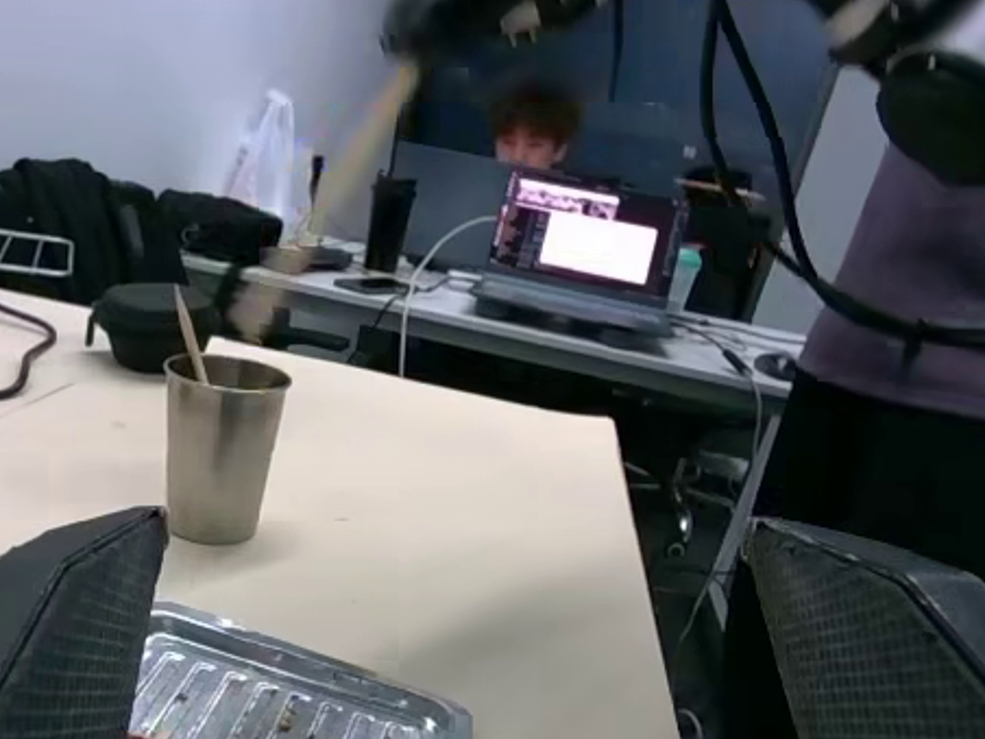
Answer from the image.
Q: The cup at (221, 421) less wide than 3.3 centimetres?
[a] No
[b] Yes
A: a
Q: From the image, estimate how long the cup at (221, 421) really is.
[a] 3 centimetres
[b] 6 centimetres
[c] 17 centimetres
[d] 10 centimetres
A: d
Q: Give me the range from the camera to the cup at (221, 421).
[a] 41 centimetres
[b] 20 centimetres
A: a
